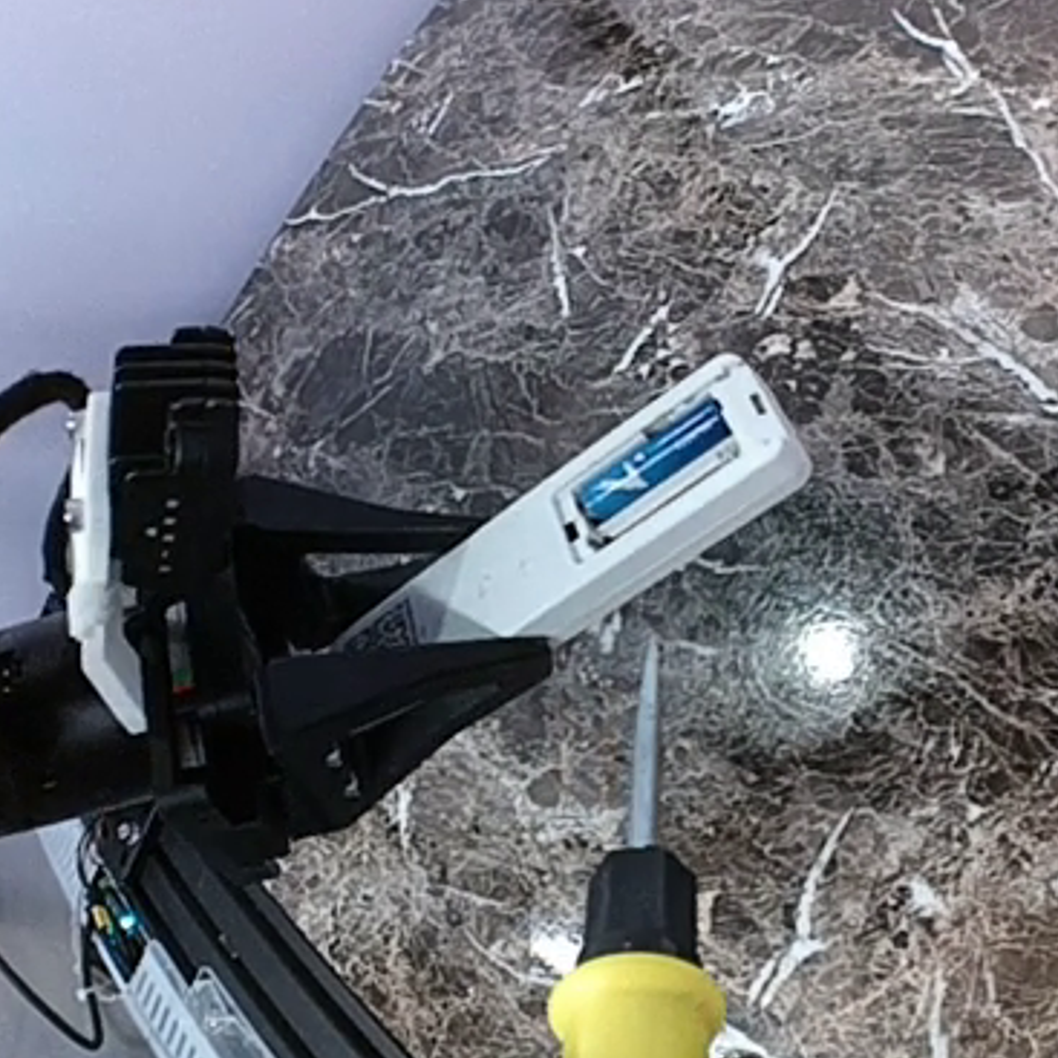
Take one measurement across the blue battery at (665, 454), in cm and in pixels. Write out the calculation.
Real size: about 4.3 cm
Endpoints: (583, 512), (723, 414)
Size in pixels = sqrt((723 - 583)^2 + (512 - 414)^2) = 171 px
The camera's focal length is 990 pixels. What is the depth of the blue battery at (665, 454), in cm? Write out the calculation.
Distance = focal length * real size / size in pixels = 990 * 4.3 / 171 = 24.9 cm
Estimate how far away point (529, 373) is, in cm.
47.1
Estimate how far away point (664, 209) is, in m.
0.46
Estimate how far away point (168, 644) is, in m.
0.22
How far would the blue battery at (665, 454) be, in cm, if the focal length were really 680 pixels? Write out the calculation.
Distance = focal length * real size / size in pixels = 680 * 4.3 / 171 = 17.1 cm
